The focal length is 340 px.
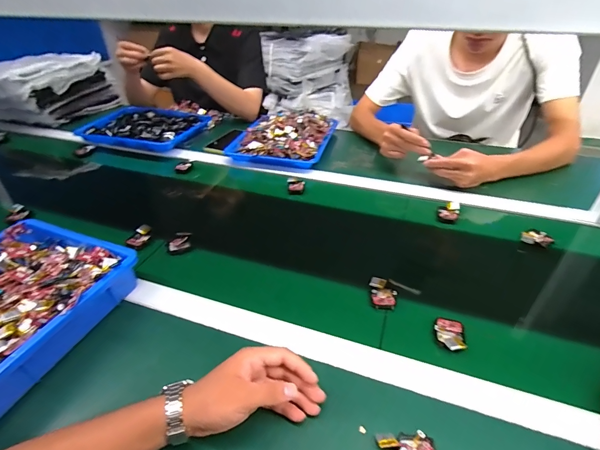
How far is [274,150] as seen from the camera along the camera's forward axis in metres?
0.82

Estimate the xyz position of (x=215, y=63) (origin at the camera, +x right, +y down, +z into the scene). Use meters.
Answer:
(-0.274, -0.522, 1.092)

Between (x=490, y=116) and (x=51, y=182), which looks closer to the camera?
(x=490, y=116)

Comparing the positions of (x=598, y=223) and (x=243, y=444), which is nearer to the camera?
(x=243, y=444)

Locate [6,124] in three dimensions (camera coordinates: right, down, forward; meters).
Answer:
(-0.922, -0.317, 1.062)

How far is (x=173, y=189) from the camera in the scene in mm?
1164

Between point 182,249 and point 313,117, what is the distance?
529 mm

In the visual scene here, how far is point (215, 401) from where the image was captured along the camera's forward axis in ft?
1.06

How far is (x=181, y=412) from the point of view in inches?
12.72

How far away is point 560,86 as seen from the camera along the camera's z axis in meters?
0.78

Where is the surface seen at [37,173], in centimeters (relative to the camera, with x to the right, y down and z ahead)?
(-91.2, -17.9, 117.4)

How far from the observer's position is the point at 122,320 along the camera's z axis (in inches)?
18.75

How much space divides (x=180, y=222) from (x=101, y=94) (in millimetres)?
536

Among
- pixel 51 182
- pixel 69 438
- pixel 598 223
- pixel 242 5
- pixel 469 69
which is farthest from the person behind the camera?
pixel 51 182

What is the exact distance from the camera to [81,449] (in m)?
0.30

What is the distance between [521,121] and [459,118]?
0.621 feet

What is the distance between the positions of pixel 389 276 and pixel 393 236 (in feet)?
0.43

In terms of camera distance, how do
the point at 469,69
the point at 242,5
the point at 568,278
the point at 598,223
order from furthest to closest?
the point at 242,5, the point at 469,69, the point at 568,278, the point at 598,223

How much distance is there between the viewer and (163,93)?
1.22 metres

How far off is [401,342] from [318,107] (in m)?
1.27

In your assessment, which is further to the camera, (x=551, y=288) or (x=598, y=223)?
(x=551, y=288)

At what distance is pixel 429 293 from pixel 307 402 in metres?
0.80

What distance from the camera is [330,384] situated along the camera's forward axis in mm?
398
